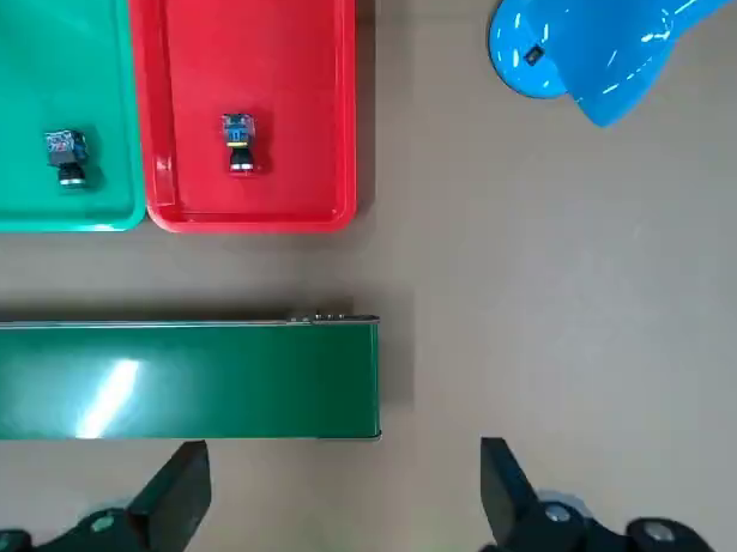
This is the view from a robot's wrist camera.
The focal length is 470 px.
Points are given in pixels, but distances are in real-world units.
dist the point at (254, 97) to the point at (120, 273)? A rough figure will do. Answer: Roughly 30 cm in a straight line.
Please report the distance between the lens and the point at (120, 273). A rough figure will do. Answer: Roughly 63 cm from the viewpoint.
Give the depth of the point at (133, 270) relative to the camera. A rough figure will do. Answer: The camera is 63 cm from the point at (133, 270).
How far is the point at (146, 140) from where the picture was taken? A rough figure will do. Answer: Around 57 cm.
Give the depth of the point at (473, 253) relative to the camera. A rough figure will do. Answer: Maybe 61 cm.
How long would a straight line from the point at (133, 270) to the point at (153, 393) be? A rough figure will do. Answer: Straight line: 17 cm.
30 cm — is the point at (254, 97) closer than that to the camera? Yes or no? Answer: No
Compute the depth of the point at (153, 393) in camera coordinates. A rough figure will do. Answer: Roughly 59 cm.
